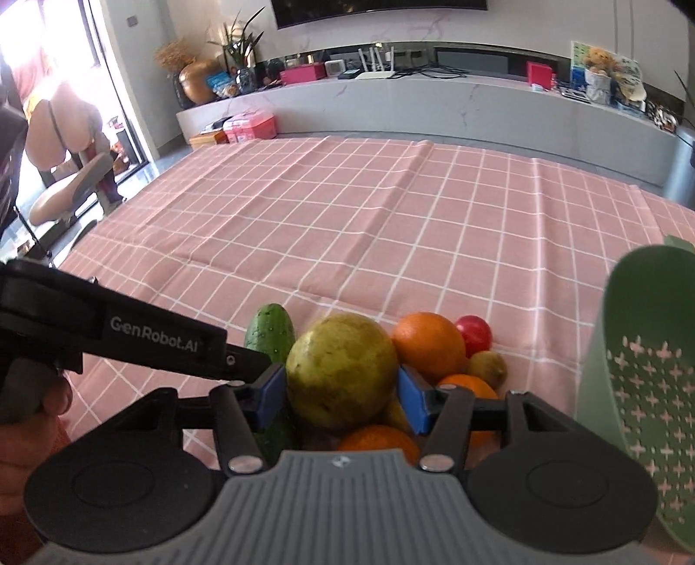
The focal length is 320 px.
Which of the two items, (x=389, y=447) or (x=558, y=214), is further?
(x=558, y=214)

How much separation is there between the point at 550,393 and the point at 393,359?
0.359 ft

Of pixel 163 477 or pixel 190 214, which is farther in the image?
pixel 190 214

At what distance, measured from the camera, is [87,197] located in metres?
1.06

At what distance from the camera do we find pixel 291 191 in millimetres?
406

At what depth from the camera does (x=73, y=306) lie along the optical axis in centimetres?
6.6

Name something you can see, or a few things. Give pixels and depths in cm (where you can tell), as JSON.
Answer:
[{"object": "pear", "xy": [341, 370], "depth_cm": 15.0}, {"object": "tomato", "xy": [474, 334], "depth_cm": 19.2}, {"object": "desk", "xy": [348, 209], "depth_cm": 35.1}, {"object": "green bowl", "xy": [643, 370]}, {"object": "small yellow-green fruit", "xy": [489, 368], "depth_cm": 17.3}]

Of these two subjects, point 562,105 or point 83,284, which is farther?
point 562,105

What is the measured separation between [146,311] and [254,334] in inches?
4.95

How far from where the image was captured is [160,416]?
2.84 inches

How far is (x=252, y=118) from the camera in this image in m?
1.69

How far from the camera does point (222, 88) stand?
1.78 m

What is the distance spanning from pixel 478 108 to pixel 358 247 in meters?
1.41

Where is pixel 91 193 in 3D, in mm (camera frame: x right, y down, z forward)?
(-1124, -441, 1081)

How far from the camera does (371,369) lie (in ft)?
0.50

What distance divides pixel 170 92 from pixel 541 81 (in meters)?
2.65

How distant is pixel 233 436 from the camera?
6.6cm

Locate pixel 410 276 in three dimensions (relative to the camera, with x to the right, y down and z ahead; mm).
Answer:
(55, -13, 263)
